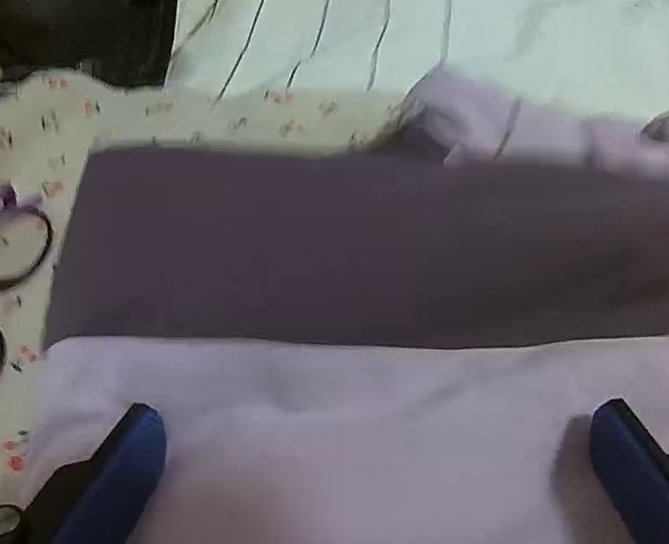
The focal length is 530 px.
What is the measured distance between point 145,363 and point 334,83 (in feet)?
0.935

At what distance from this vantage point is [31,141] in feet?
0.920

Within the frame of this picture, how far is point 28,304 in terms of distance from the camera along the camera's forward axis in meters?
0.202

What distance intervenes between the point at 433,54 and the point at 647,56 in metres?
0.241

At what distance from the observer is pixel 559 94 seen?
1.291ft

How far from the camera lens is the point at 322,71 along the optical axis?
0.375 meters

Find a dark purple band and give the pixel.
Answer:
(427, 256)

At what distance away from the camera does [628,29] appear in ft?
1.461

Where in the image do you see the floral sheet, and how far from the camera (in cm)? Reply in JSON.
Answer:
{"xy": [104, 120], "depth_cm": 31.1}

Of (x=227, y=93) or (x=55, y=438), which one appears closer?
(x=55, y=438)

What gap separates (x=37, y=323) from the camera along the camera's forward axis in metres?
0.196

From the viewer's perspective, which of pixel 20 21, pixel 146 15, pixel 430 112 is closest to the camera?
pixel 430 112

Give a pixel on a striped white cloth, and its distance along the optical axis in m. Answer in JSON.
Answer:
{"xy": [342, 9], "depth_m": 0.420}

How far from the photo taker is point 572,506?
3.99 inches

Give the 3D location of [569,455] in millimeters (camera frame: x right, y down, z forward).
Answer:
(56, 45, 112)

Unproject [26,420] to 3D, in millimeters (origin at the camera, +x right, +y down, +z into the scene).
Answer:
(-117, 55, 167)

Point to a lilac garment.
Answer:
(461, 460)

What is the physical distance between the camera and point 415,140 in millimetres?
239

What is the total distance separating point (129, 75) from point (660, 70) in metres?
0.493

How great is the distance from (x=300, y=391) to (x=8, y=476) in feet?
0.390

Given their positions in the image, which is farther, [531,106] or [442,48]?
[442,48]
